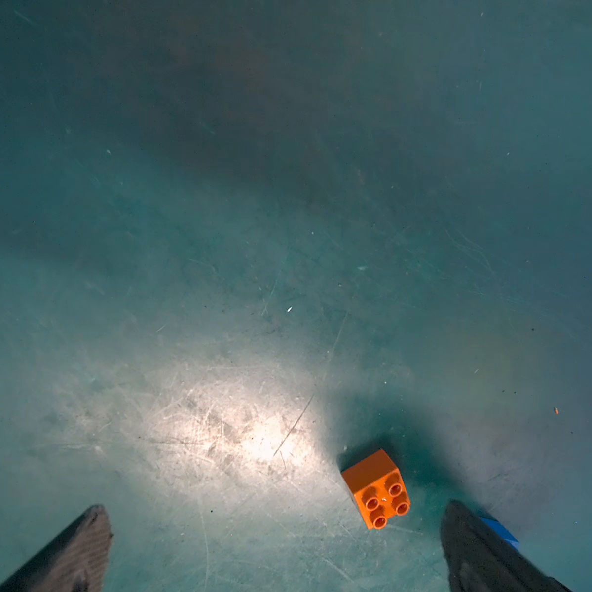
- Where is the orange lego brick left-right relative to the gripper fingers, and how far in inches? Answer in a sentence.
- The sideways correction needed to align the end effector with the orange lego brick is 2.4 inches right.
- depth of the orange lego brick
Use inches. Answer in a sentence.
- The orange lego brick appears at a camera distance of 8.0 inches.
